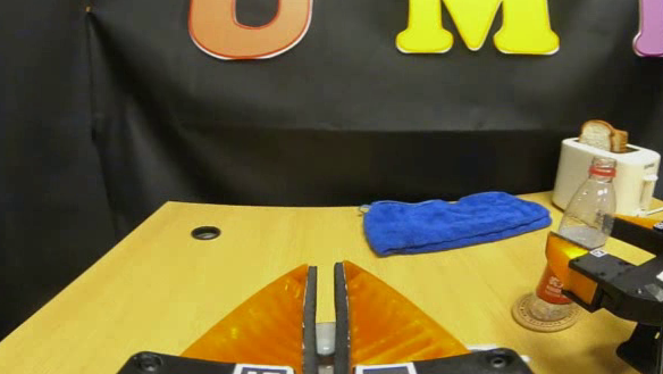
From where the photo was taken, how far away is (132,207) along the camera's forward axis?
80.0 cm

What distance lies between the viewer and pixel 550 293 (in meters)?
0.34

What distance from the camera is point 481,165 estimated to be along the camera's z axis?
69.3 centimetres

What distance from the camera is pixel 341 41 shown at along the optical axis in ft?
2.12

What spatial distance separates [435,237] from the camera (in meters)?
0.57

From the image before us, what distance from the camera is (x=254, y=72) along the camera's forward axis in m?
0.67

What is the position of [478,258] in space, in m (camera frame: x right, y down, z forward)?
(0.228, 0.137, 0.534)

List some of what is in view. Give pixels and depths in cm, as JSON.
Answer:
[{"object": "desk", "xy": [151, 281], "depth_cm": 45.7}, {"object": "coaster", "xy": [528, 316], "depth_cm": 37.0}]

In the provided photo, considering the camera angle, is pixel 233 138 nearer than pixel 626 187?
No

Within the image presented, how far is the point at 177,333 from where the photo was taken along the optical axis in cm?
36.1

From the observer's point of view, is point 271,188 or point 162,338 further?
point 271,188

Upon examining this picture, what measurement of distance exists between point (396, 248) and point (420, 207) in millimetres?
150

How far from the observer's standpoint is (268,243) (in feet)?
1.97

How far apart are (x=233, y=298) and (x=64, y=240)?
20.85 inches

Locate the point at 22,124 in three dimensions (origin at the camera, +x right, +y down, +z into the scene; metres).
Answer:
(-0.636, -0.102, 0.536)

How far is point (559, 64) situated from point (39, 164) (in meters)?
1.12

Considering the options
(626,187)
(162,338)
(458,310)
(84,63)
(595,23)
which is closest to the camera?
(162,338)

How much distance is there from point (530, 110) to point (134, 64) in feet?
2.81
